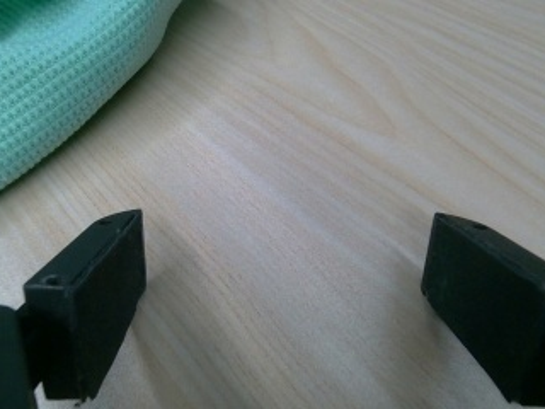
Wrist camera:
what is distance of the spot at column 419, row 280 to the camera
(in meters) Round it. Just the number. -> 0.11
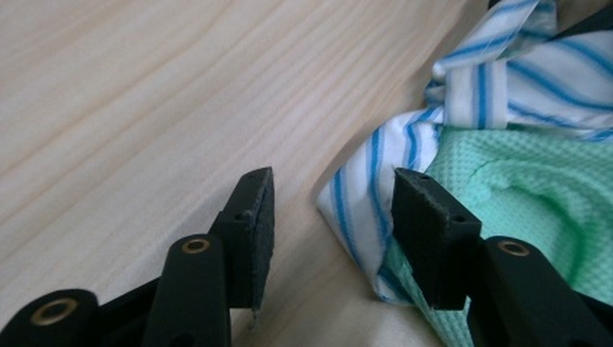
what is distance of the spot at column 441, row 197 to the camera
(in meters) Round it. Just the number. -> 0.08
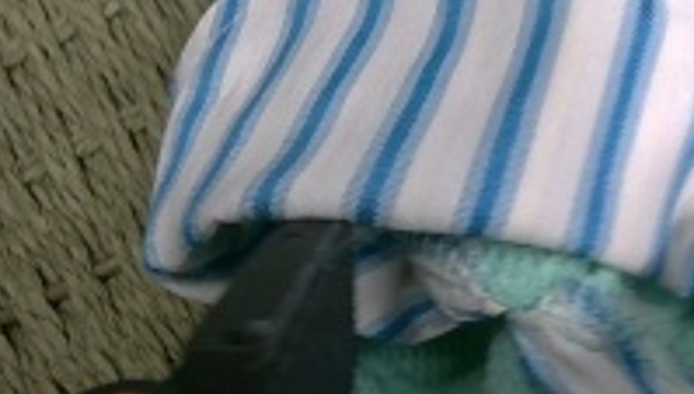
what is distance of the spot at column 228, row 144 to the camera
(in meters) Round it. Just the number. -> 0.11
